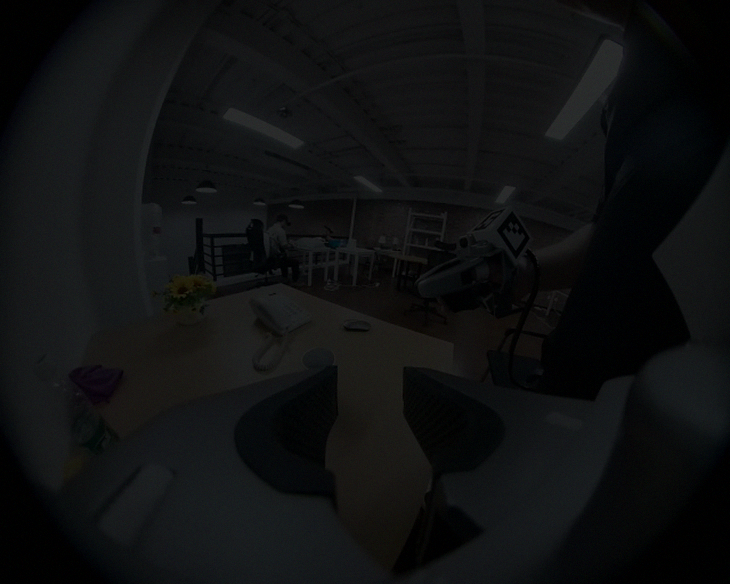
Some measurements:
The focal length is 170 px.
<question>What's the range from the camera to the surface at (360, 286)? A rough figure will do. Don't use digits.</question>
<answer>three hundred seventy-nine centimetres</answer>
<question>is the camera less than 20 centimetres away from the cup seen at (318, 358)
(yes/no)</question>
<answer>no</answer>
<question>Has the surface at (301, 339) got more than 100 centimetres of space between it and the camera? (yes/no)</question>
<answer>no</answer>
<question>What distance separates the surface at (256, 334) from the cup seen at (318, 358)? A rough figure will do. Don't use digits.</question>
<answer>twenty-nine centimetres</answer>
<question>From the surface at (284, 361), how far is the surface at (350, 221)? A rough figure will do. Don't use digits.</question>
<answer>five hundred sixty-nine centimetres</answer>
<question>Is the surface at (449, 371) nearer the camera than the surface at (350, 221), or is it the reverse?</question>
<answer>the surface at (449, 371)</answer>
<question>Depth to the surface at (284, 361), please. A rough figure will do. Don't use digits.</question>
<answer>forty-three centimetres</answer>
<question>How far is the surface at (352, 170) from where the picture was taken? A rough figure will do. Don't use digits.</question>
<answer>four hundred nineteen centimetres</answer>
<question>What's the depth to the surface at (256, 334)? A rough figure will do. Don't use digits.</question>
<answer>fifty-one centimetres</answer>
